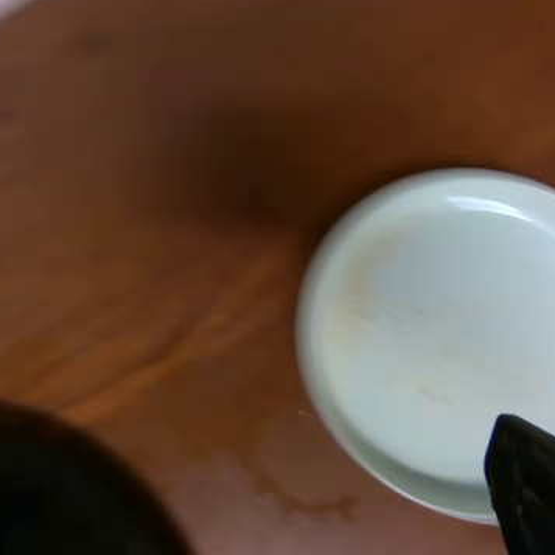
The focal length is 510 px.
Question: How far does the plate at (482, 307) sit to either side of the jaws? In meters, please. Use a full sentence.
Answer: Measured sideways from the fingers, the position of the plate at (482, 307) is 0.147 meters to the right.

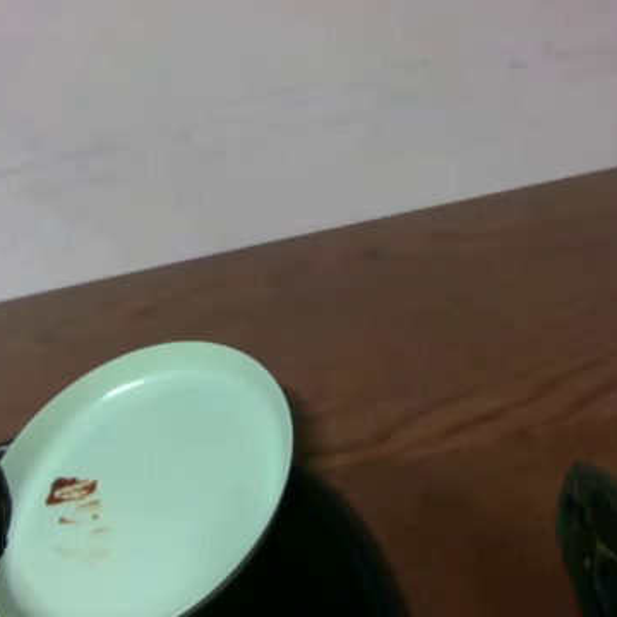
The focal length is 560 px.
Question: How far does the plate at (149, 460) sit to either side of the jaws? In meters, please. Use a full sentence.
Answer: Measured sideways from the fingers, the position of the plate at (149, 460) is 0.074 meters to the left.

